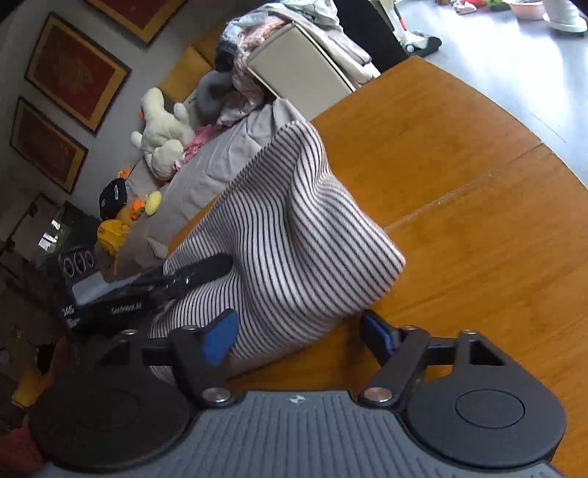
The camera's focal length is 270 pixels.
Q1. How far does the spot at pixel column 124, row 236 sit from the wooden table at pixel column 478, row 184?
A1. 2.20m

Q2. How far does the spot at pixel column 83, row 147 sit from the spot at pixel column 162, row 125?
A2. 1.15m

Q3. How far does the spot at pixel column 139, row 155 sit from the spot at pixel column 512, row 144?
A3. 2.35m

